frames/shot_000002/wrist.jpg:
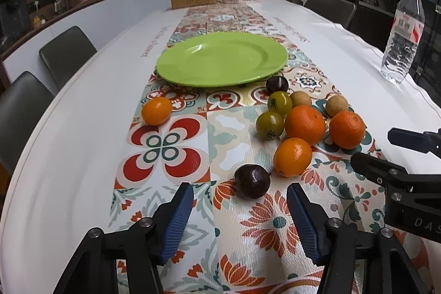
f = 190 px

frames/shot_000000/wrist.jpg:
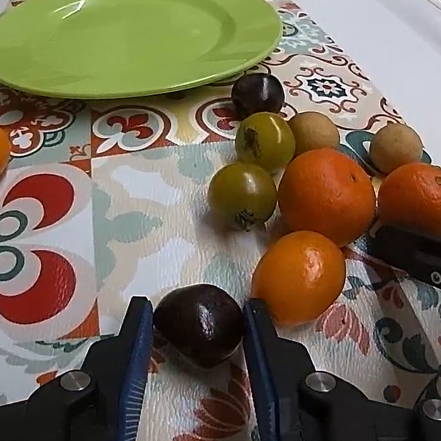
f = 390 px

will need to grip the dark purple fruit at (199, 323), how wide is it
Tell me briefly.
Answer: Best guess: 28 millimetres.
